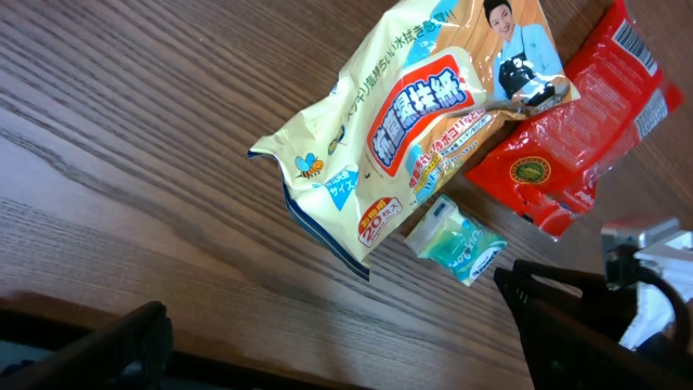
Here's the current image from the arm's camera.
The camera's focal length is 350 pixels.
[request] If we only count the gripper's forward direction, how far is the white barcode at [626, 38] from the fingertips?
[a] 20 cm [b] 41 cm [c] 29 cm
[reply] a
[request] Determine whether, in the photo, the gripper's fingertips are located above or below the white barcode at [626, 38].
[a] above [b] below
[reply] b
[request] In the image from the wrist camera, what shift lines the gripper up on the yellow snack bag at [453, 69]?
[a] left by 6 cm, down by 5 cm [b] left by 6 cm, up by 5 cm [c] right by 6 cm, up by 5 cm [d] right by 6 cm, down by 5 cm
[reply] c
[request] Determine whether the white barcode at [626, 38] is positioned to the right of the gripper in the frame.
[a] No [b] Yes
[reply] b
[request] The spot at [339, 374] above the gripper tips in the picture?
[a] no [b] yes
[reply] a
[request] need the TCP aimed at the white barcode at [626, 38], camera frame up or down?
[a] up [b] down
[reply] a
